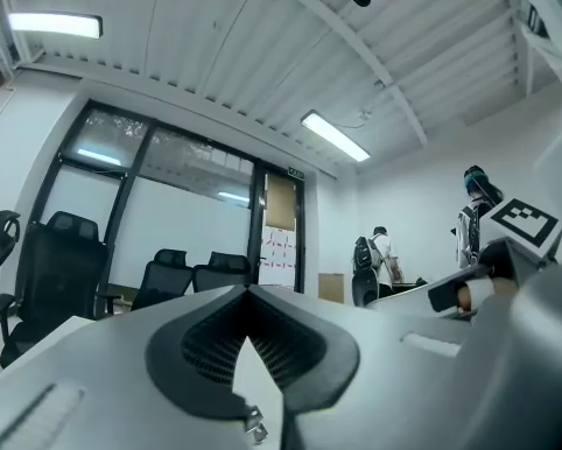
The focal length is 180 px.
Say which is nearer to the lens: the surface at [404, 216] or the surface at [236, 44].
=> The surface at [236, 44]
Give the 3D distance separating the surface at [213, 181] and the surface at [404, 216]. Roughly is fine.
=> 2.7 m
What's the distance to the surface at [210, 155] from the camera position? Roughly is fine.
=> 2.0 m
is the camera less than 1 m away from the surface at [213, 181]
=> No
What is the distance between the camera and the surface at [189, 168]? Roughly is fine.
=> 1.8 m
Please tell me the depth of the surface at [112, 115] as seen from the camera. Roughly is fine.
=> 1.2 m
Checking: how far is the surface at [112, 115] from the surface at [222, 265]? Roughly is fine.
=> 2.1 m
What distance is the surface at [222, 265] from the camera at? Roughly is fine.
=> 1.2 m
